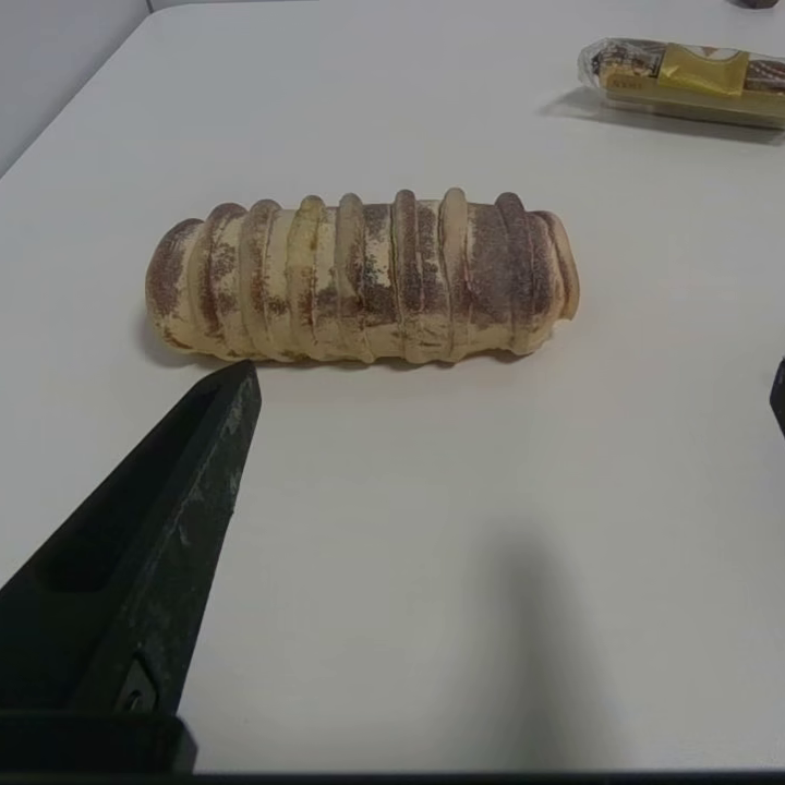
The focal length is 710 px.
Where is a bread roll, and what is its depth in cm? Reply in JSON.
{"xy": [362, 278], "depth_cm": 26.4}
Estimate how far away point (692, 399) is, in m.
0.28
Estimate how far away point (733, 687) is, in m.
0.21
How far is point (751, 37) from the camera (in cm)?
48.6
